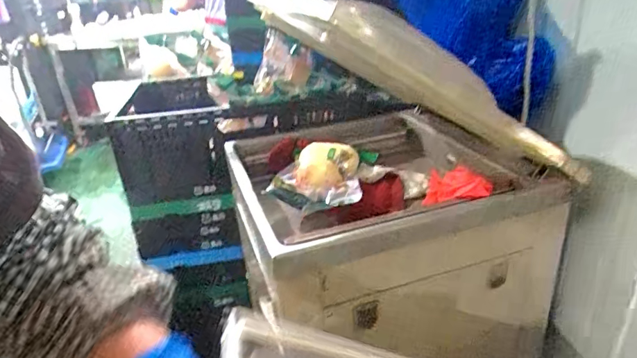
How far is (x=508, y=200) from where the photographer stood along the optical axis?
71.3cm

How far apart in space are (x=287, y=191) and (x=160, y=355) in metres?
0.595

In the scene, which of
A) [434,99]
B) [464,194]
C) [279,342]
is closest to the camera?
[279,342]

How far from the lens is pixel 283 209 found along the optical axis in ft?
2.996

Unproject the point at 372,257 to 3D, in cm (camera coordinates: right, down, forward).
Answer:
(7.9, 11.4, 65.0)

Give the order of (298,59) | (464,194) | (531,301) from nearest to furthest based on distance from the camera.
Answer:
(464,194)
(531,301)
(298,59)

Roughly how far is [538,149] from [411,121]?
41.4cm

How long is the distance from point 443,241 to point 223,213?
0.667 metres

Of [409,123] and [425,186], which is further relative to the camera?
[409,123]

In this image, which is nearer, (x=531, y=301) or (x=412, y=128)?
(x=531, y=301)

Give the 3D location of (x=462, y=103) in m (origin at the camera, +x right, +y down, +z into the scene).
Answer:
(0.325, -0.170, 1.010)

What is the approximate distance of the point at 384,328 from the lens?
74.6cm

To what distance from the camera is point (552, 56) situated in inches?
39.22

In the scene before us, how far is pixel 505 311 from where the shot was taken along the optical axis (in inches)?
33.54

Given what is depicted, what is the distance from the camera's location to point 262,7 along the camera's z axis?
98.0cm

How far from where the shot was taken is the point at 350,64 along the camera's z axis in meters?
1.121

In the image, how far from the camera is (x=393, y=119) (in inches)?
48.29

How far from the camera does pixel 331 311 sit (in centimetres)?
70.2

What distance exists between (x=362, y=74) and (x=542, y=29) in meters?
0.441

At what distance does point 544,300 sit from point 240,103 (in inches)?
35.67

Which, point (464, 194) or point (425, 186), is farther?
point (425, 186)

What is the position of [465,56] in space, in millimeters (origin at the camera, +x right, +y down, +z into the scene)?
(338, -281, 1024)

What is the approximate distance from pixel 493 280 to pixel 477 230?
15.4 cm
